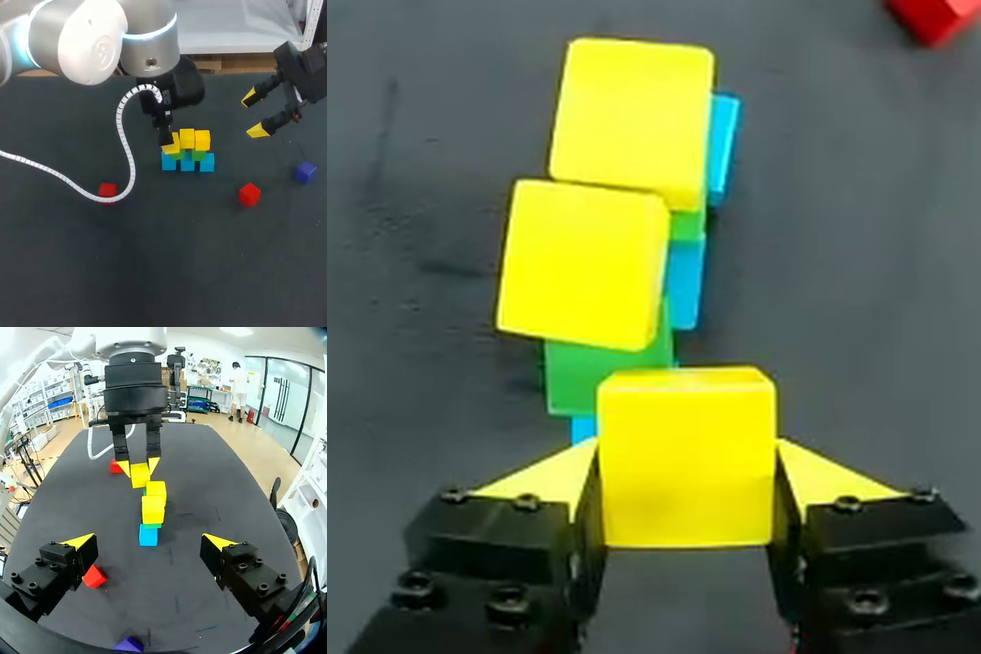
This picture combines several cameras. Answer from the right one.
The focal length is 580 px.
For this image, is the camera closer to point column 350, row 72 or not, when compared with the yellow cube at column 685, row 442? no
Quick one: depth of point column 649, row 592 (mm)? 207 millimetres
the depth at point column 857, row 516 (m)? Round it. 0.08 metres
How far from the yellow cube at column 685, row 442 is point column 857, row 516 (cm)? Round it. 3 centimetres
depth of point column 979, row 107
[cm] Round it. 19 centimetres
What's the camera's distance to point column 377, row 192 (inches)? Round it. 8 inches
